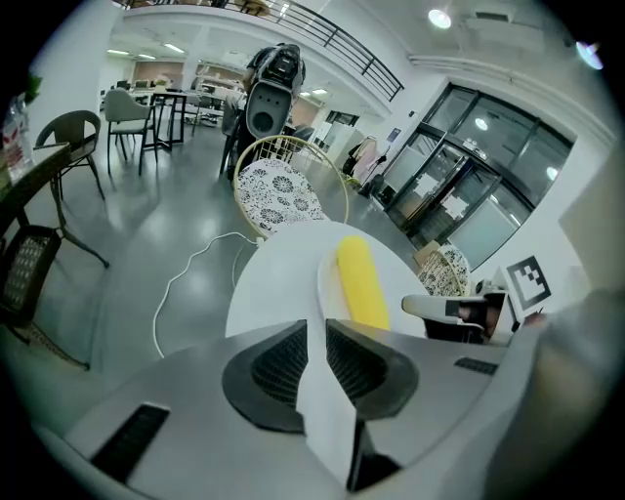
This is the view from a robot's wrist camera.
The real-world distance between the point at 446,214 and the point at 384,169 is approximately 2.20 m.
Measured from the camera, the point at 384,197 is 4.01 m away.
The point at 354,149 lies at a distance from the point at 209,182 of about 4.10 m.
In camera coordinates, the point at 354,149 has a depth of 3.81 m.
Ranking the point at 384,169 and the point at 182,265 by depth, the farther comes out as the point at 384,169.
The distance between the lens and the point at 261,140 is 0.50 m.
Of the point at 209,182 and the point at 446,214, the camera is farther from the point at 446,214.
